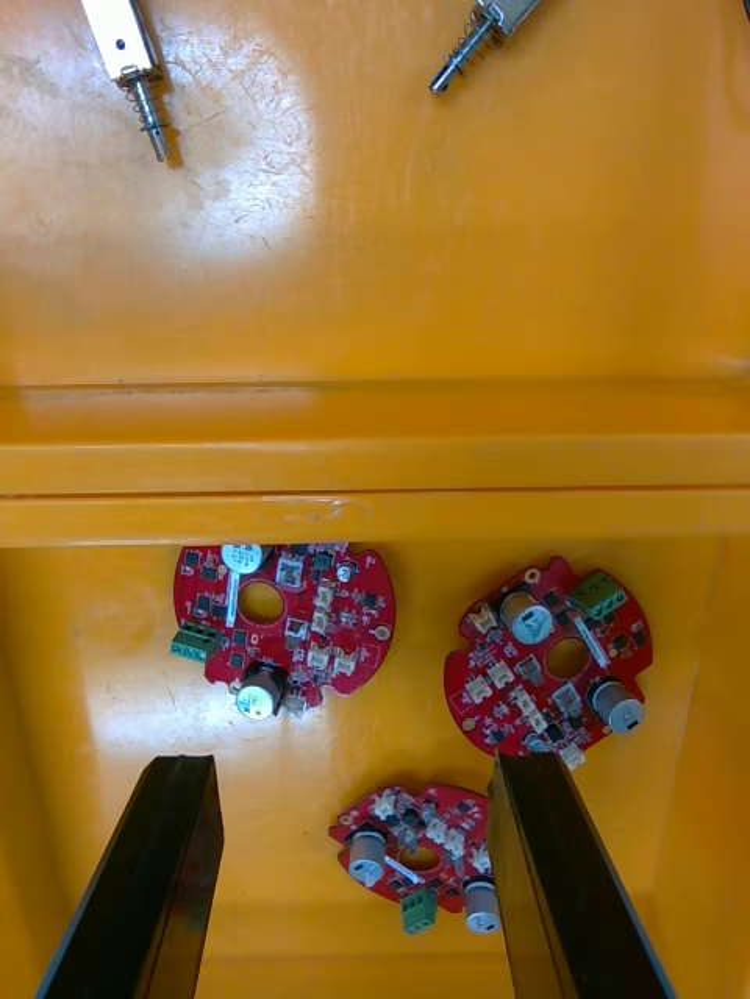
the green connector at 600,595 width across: 18 mm
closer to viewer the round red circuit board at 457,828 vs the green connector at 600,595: the green connector
